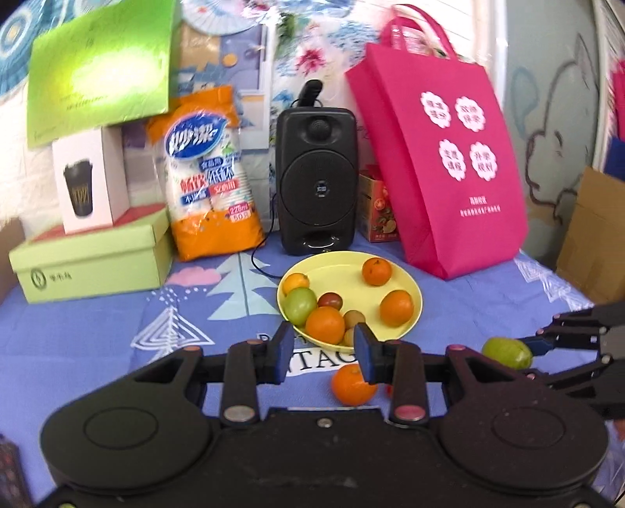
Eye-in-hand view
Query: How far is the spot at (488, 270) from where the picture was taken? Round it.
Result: ~19 inches.
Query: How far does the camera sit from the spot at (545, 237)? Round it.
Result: ~36 inches.
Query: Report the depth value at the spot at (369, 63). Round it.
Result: ~17 inches.
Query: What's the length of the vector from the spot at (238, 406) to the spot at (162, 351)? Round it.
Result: ~11 inches.
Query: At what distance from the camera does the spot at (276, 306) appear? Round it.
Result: ~15 inches.
